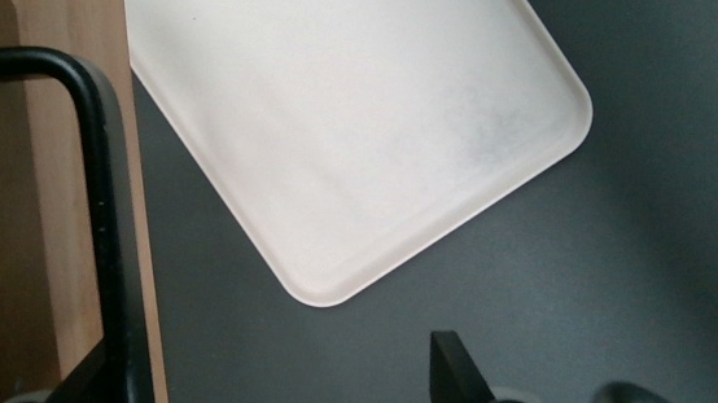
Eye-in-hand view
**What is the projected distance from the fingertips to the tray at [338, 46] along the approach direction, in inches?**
~9.4 inches.

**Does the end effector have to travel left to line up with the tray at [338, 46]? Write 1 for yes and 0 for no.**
0

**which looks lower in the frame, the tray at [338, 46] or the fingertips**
The fingertips.

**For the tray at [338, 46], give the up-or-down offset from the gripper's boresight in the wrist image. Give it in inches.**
Up 4.6 inches.

